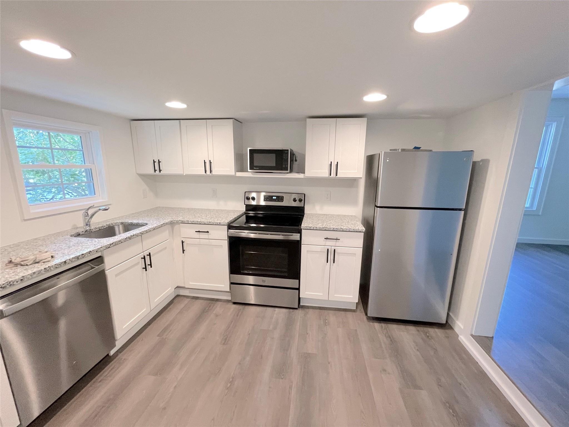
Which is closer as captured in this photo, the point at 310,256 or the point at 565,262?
the point at 310,256

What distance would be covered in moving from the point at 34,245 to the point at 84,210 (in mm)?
602

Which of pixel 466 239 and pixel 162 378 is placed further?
pixel 466 239

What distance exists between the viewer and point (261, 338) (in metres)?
2.06

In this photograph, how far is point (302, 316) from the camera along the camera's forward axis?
2383mm

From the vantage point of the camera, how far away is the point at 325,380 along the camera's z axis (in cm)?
167

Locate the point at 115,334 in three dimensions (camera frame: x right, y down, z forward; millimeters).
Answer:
(-1378, 988, 1812)

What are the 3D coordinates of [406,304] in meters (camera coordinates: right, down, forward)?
(1.22, 0.91, 2.21)

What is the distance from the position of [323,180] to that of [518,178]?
5.61 feet

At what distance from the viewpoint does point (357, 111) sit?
7.23 feet

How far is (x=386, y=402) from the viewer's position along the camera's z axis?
1.51m

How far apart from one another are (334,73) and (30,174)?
2.53 metres

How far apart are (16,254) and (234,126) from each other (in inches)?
82.1

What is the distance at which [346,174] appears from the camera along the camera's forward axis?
2.47 metres

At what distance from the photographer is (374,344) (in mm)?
2008

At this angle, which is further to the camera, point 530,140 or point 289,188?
point 289,188

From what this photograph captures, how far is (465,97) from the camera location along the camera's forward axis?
1718 millimetres

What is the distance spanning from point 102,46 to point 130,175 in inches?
81.7

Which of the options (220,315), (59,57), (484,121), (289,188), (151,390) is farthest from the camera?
(289,188)

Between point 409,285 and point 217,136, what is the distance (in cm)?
261

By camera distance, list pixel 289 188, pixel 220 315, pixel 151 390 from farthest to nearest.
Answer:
pixel 289 188 > pixel 220 315 > pixel 151 390

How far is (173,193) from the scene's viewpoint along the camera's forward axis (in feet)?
10.3

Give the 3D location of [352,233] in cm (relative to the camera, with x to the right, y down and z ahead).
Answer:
(70, 21, 228)
